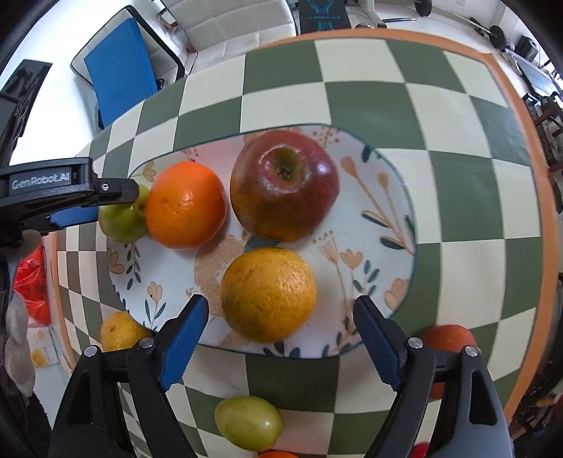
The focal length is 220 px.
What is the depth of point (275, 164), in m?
0.101
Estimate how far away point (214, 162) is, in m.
0.161
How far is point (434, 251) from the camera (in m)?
0.135
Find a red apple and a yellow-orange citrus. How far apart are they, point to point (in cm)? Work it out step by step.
Red apple: pixel (284, 185), depth ≈ 10.0 cm
Yellow-orange citrus: pixel (269, 294), depth ≈ 10.3 cm
Offset across the image ≈ 5.2 cm
Depth offset = 10.3 - 10.0 = 0.3 cm
Total distance = √(offset across the image² + depth offset²) = √(5.2² + 0.3²) = 5.2 cm
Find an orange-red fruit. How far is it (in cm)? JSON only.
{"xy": [447, 338], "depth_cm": 9.9}
